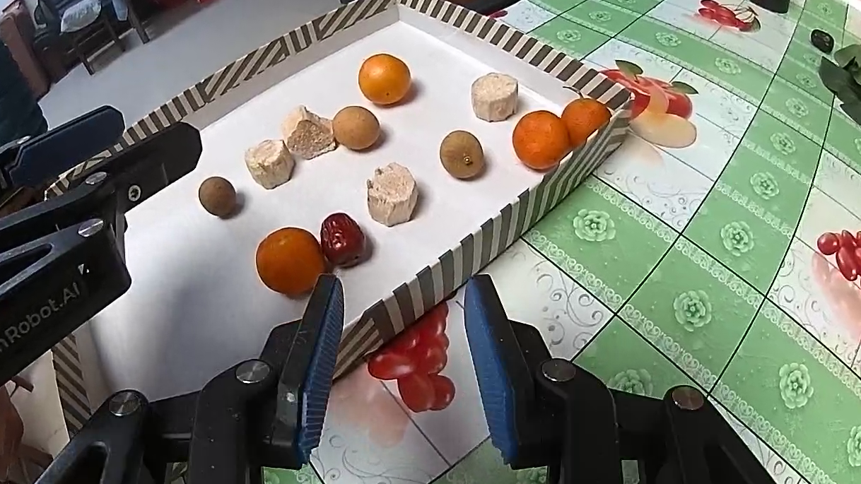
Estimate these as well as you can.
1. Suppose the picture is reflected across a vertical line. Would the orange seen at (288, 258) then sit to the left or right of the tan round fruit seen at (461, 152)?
Right
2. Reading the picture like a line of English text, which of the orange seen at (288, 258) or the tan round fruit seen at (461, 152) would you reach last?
The tan round fruit
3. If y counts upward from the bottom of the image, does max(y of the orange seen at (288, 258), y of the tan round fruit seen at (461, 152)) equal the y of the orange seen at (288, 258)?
No
